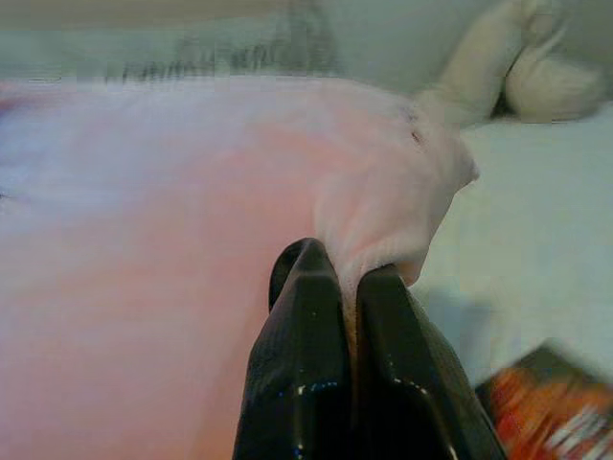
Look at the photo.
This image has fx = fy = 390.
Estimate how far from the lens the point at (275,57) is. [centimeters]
The depth is 90.7cm.
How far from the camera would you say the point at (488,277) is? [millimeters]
Depth: 465mm.
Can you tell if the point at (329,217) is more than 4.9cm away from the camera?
yes
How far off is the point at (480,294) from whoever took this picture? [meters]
0.439m from the camera.
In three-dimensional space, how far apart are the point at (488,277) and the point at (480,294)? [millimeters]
Close to 37mm.
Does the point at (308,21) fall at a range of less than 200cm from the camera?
yes
